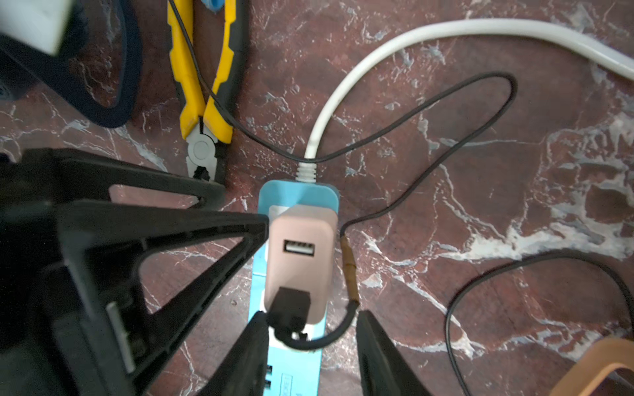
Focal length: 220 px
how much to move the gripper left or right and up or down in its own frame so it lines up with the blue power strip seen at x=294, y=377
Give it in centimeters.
1.2 cm to the left and 7.0 cm down

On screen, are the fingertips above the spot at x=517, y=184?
No

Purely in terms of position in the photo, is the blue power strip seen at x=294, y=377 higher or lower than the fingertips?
Lower

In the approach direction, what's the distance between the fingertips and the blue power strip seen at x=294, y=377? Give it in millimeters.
Approx. 15 mm

